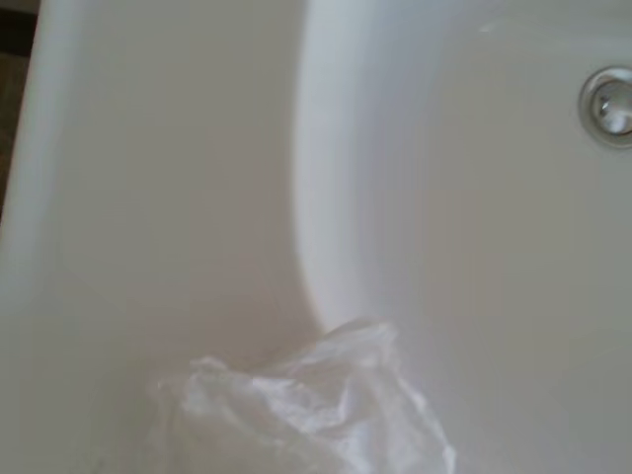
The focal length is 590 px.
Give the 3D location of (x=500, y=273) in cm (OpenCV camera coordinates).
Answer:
(10.8, 2.0, 36.6)

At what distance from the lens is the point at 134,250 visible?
279 millimetres

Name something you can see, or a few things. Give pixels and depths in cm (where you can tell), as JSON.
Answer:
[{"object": "tissue", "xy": [316, 411]}, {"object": "drain", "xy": [612, 104], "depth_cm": 37.4}]

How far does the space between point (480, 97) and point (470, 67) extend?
0.019m

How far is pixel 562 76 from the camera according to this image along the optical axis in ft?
1.225

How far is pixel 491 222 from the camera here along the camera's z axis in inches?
14.39

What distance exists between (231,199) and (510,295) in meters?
0.187

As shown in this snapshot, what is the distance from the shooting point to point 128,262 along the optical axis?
0.278 metres

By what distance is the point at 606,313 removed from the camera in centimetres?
37.5

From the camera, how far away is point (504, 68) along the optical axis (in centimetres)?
36.7

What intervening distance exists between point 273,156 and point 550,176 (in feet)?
0.609

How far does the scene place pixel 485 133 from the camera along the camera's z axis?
0.363m

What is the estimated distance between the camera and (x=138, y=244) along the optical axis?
0.916ft

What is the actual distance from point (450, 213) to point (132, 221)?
0.184 meters

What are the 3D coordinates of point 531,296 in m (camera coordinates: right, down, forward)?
(0.129, 0.035, 0.369)
